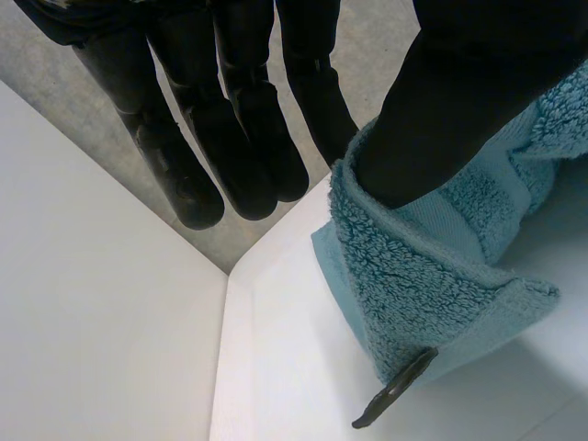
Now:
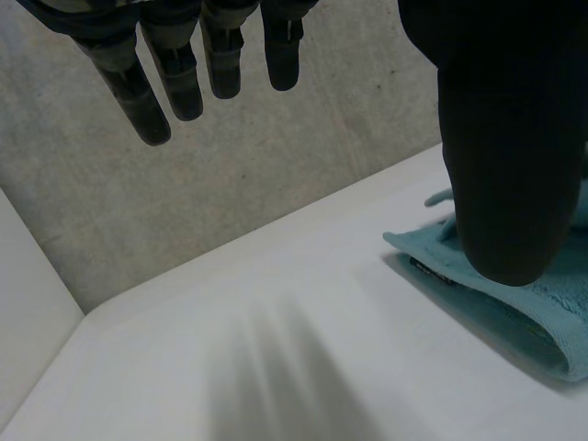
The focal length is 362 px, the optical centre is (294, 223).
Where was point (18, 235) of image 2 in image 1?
[152, 221]
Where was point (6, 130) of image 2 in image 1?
[107, 133]
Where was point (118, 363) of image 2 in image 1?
[286, 299]
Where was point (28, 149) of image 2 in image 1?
[129, 144]
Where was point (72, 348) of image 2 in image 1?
[234, 302]
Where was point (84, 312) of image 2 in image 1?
[227, 273]
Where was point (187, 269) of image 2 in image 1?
[304, 207]
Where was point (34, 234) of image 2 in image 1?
[162, 218]
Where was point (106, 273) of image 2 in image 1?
[231, 234]
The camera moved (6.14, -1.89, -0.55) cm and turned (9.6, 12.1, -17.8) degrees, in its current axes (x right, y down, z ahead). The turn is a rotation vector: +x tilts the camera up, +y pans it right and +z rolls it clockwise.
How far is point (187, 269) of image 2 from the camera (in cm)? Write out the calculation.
Match in image 1: (304, 207)
Lens distortion: small
With the camera's turn undone = (304, 207) rotated by (-9.6, -12.1, 17.8) degrees = (223, 259)
Disparity in x = 223 - 187 = 36 px
Pixels from centre = 223 - 294 = -71 px
Depth = (focal length × move right - pixels from centre × move ahead) / disparity = (362 × 6.14 - (-71) × (-0.55)) / 36 = (2222.68 - 39.05) / 36 = 2183.63 / 36 = 60.7 cm
